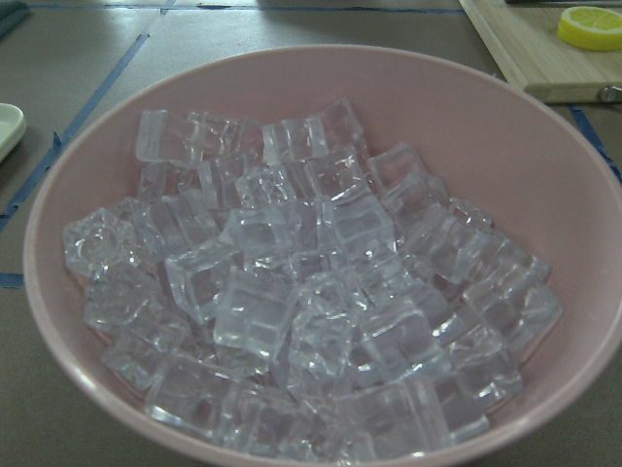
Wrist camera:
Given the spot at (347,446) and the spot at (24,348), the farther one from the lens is the spot at (24,348).
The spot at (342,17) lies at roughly 49.5 cm from the camera.
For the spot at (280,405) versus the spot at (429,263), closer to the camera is the spot at (280,405).
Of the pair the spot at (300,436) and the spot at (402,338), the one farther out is the spot at (402,338).
